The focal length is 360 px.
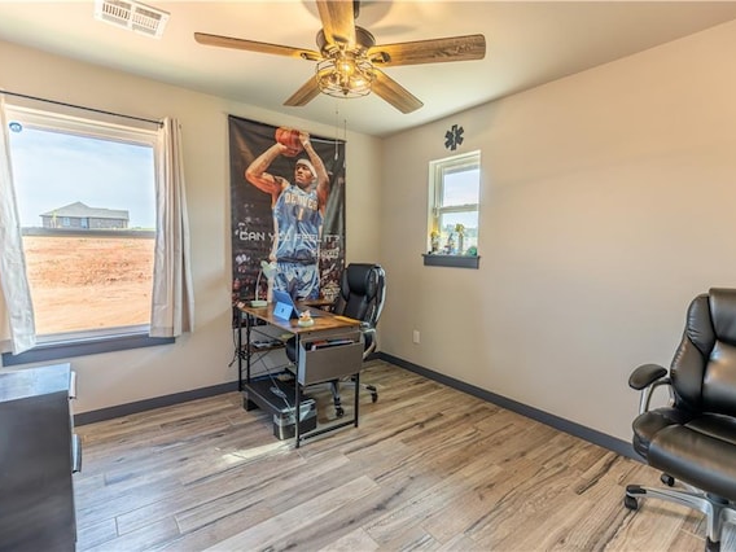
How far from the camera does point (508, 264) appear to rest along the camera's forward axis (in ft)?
9.49

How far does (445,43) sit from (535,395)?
246 cm

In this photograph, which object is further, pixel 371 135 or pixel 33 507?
pixel 371 135

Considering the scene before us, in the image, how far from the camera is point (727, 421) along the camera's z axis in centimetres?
169

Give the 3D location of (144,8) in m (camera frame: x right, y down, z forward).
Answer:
(-1.15, -1.38, 1.91)

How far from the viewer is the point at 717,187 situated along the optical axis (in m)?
1.90

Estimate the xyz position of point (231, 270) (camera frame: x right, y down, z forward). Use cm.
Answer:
(-119, -5, 321)

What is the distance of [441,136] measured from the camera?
11.1 feet

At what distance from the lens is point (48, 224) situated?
8.29ft

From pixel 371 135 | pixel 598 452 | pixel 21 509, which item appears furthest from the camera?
pixel 371 135

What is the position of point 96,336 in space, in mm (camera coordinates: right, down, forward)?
(-1975, 439, 2717)

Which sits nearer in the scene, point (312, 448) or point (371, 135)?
point (312, 448)

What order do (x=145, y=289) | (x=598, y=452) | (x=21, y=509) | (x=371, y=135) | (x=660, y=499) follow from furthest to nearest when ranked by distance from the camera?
(x=371, y=135), (x=145, y=289), (x=598, y=452), (x=660, y=499), (x=21, y=509)

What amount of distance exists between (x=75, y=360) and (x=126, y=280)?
24.9 inches

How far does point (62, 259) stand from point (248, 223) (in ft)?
4.24

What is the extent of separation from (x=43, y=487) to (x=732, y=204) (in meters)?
3.27

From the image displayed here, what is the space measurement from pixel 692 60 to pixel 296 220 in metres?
3.02

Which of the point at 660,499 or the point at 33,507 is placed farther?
the point at 660,499

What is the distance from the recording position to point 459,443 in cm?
242

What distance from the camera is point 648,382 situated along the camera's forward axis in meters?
1.72

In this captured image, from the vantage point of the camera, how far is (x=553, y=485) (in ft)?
6.47

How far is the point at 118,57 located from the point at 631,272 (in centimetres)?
359

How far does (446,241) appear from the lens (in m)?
3.52
